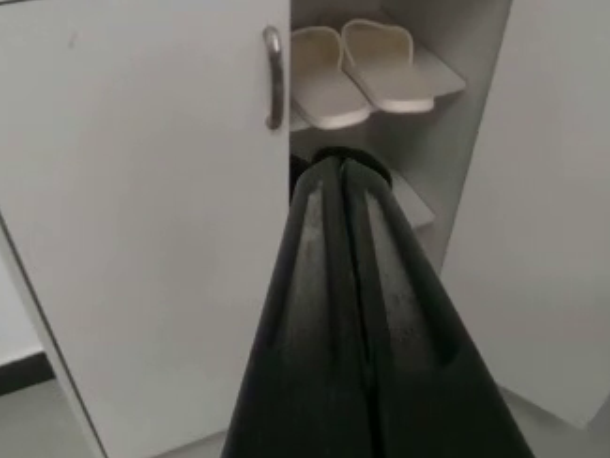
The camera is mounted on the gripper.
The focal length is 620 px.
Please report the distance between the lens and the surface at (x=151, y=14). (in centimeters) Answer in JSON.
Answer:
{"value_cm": 40}
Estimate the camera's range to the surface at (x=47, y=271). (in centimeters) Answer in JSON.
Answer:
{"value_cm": 49}
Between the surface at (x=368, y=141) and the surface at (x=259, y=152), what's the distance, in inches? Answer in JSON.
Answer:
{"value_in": 17}
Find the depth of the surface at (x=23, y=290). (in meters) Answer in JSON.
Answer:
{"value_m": 0.49}
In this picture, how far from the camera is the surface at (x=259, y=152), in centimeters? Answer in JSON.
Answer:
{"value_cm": 52}
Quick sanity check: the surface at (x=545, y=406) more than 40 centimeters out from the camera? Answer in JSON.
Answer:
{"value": true}
